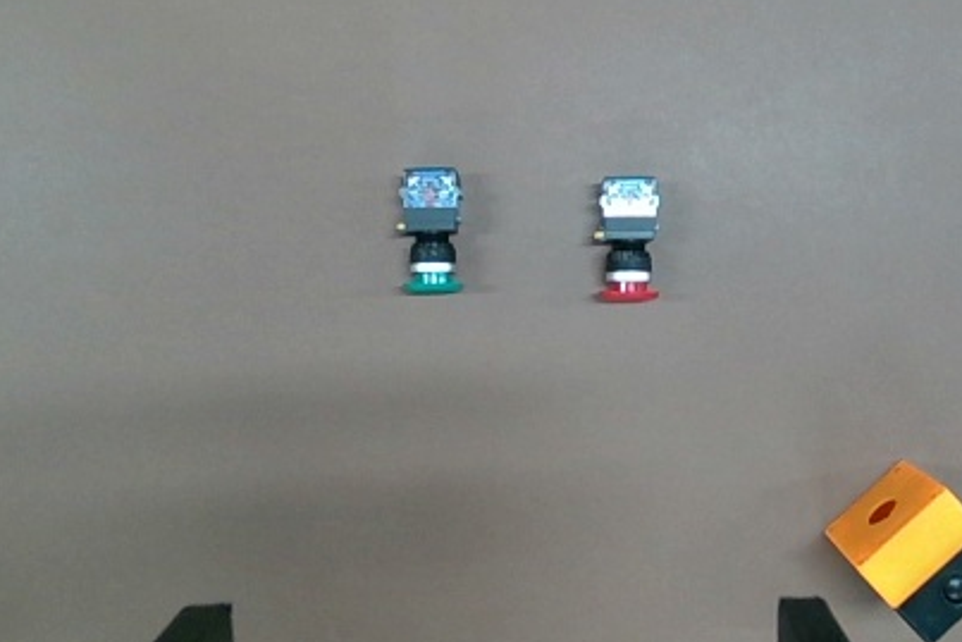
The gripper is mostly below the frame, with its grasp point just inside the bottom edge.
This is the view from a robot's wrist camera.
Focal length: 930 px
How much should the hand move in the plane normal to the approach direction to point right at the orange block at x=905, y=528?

Go 21.1 cm right and 12.8 cm down.

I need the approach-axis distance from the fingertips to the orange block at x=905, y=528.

That'd be 36.0 cm.

